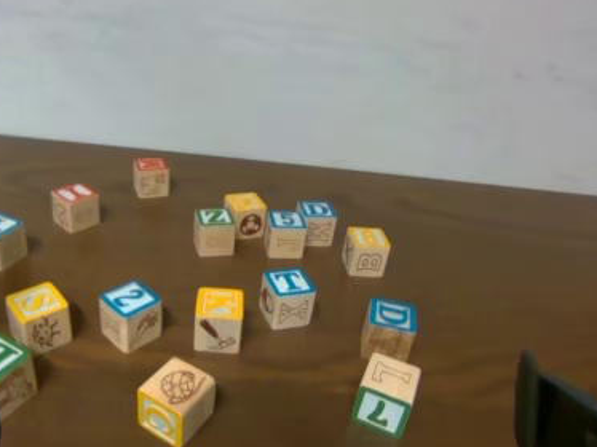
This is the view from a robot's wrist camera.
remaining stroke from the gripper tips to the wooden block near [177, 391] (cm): 14.1
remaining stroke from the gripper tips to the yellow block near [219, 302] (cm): 21.7
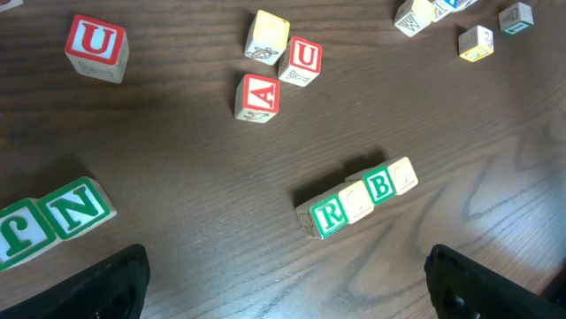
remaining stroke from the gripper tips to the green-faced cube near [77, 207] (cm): 7.2
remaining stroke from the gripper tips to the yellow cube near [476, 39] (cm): 32.9
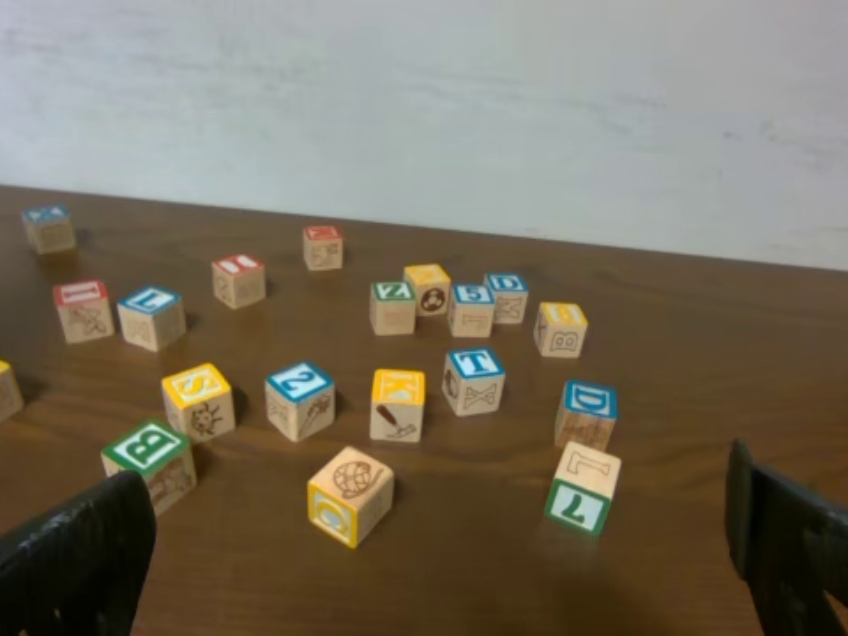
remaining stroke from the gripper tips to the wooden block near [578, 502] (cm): 15.4
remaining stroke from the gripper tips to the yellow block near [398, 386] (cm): 21.7
